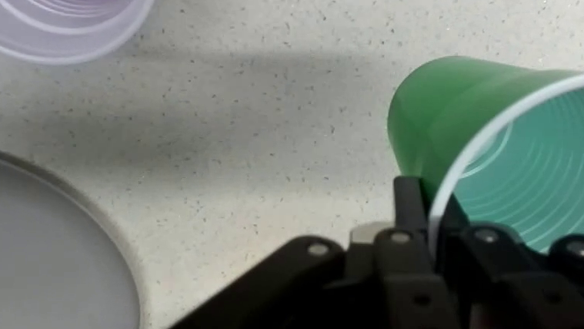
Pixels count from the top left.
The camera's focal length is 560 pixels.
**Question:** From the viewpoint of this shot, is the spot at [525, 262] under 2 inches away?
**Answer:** No

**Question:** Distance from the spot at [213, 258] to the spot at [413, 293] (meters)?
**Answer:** Approximately 0.348 meters

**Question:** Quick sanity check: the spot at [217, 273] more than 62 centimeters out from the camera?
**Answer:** No

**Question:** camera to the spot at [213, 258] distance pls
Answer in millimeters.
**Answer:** Approximately 435 millimeters

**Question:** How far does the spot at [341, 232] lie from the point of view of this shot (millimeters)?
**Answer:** Approximately 431 millimeters

